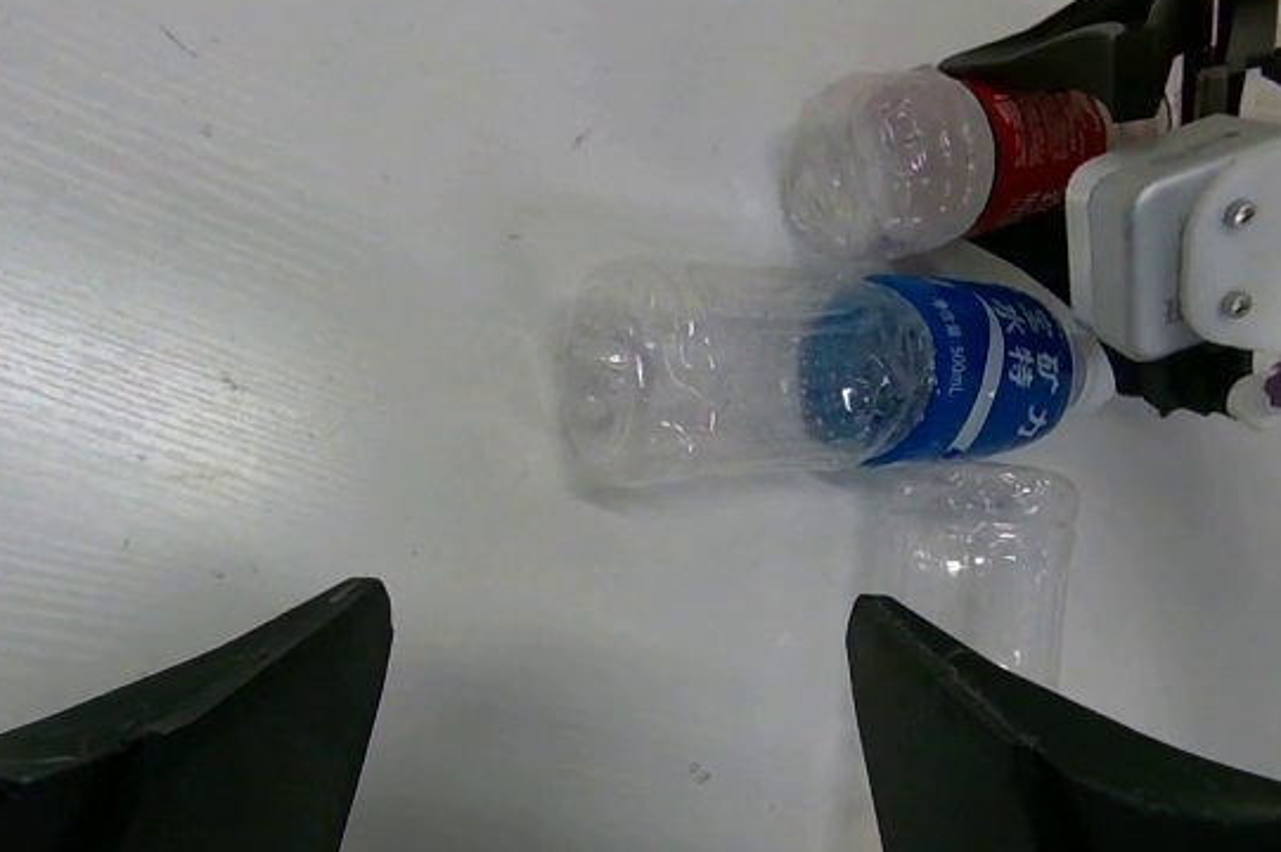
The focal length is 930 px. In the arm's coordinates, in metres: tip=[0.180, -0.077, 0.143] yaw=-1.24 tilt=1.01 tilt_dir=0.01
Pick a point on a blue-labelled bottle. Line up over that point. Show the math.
Blue-labelled bottle: at (702, 368)
Spot straight below the gripper: (417, 580)
Error right in the picture ≈ 0.089 m
Error up in the picture ≈ 0.070 m
Picture right, in the arm's axes = (cos(yaw), sin(yaw)) = (cos(-1.24), sin(-1.24)) = (0.325, -0.946)
Picture up, in the arm's axes = (-sin(yaw), cos(yaw)) = (0.946, 0.325)
Move = error right * picture right + error up * picture up = 0.089 * (0.325, -0.946) + 0.070 * (0.946, 0.325) = (0.095, -0.061) m
New position = tip + move = (0.180, -0.077) + (0.095, -0.061) = (0.275, -0.138) m
Distance to move = sqrt(0.095^2 + (-0.061)^2) = 0.113 m
Lined up to begin with (within 0.02 m)? 0.113 >= 0.02, so no
